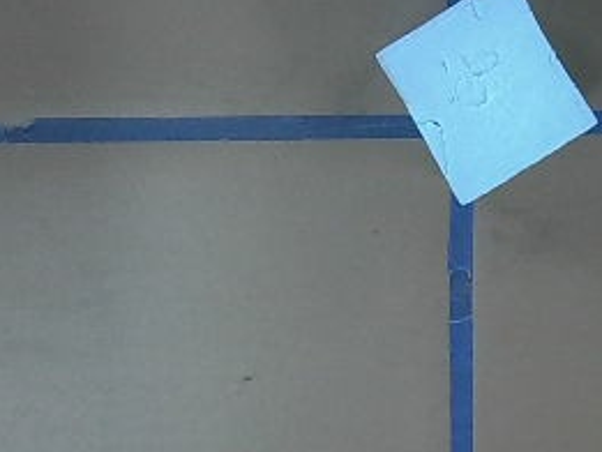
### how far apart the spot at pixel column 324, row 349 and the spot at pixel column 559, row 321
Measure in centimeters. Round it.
10cm.

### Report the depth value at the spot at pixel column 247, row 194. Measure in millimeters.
451mm.

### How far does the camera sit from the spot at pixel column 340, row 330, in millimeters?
459mm.

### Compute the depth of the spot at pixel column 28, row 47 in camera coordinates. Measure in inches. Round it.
18in.

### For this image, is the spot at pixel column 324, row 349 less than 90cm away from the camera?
Yes.

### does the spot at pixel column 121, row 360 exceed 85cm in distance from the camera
No.

